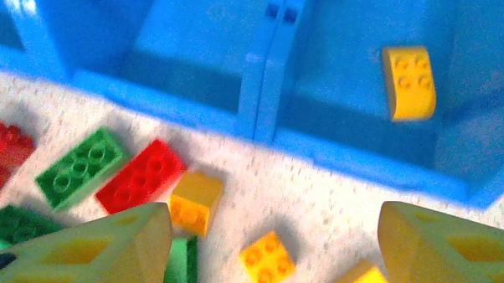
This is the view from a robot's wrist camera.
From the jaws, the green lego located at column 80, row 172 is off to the left as seen in the photo.
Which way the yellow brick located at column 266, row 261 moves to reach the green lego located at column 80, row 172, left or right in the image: left.
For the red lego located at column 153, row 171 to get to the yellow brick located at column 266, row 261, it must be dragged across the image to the right.
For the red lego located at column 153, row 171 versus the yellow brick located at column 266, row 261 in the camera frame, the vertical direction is up.
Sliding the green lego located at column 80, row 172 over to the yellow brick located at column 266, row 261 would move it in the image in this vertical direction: down.
